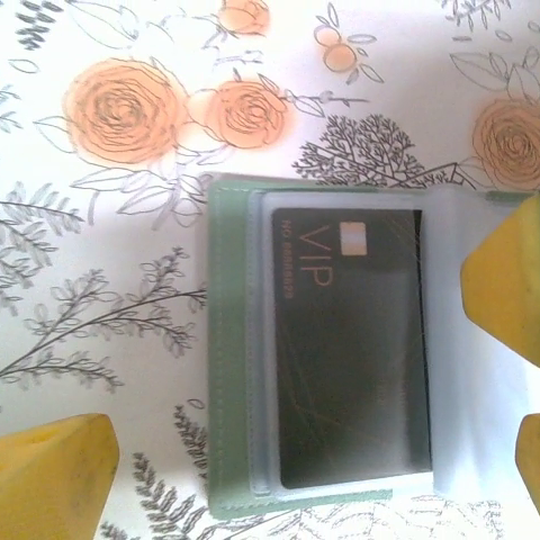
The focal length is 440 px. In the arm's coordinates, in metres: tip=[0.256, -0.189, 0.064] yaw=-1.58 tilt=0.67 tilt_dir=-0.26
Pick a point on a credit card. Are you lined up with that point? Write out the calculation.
Credit card: pixel (347, 269)
Where the gripper would land if it went straight down: (306, 409)
Offset right in the picture ~ 0.014 m
Offset up in the picture ~ 0.043 m
Picture right, in the arm's axes = (cos(yaw), sin(yaw)) = (cos(-1.58), sin(-1.58)) = (-0.009, -1.000)
Picture up, in the arm's axes = (-sin(yaw), cos(yaw)) = (1.000, -0.009)
Move = offset right * picture right + offset up * picture up = 0.014 * (-0.009, -1.000) + 0.043 * (1.000, -0.009) = (0.043, -0.014) m
Target = tip + move = (0.256, -0.189) + (0.043, -0.014) = (0.299, -0.203) m
Distance to move = sqrt(0.043**2 + (-0.014)**2) = 0.045 m
Lined up (within 0.02 m)? 0.045 >= 0.02, so no
